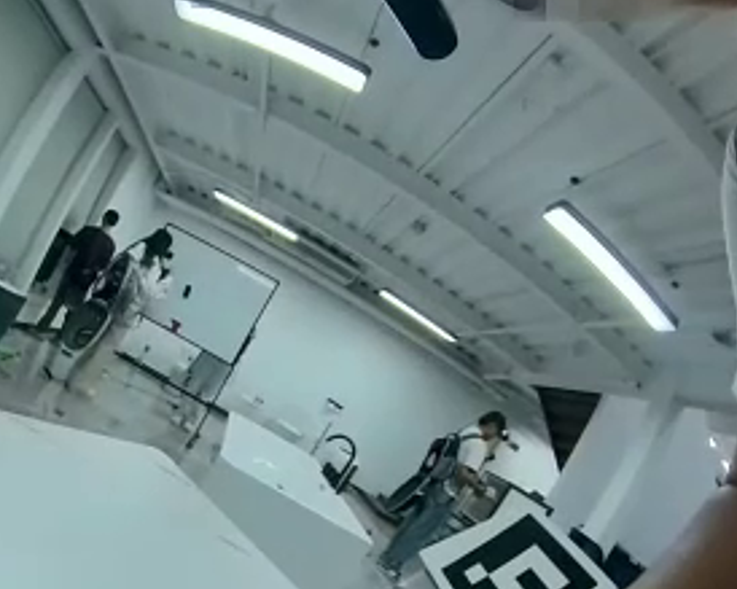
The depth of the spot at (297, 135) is 370 cm.
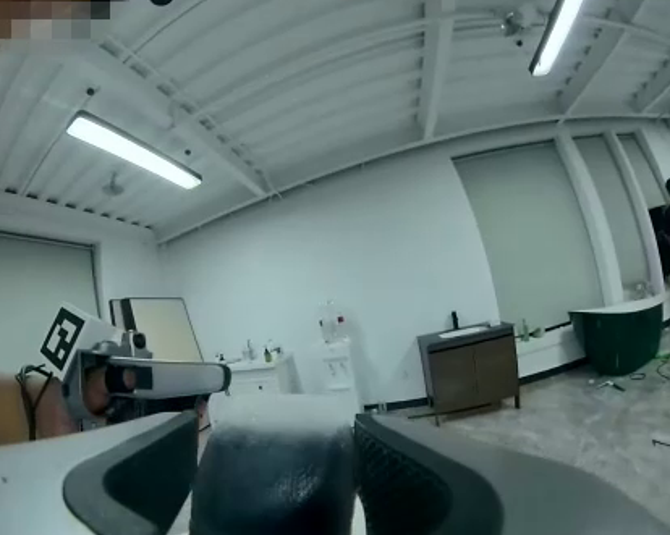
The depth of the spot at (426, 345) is 208 cm.
